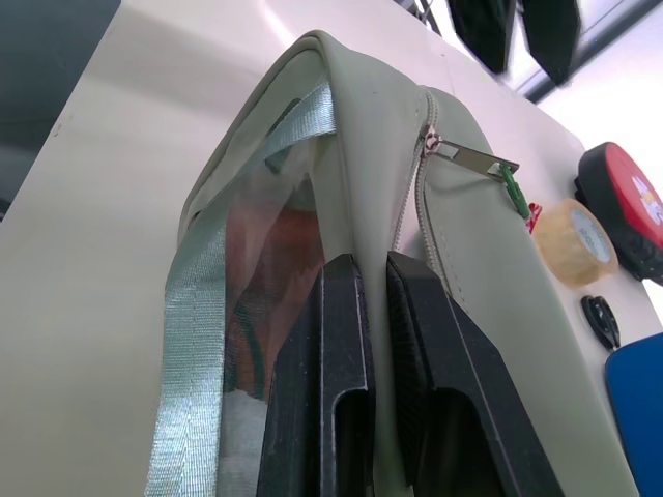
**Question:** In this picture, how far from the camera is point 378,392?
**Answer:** approximately 0.070 m

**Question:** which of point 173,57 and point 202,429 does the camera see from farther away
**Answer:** point 173,57

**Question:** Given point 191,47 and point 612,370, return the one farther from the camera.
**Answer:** point 612,370

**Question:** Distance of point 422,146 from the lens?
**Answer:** approximately 0.124 m

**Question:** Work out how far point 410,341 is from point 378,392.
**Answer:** approximately 0.011 m

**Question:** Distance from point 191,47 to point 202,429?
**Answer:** approximately 0.295 m

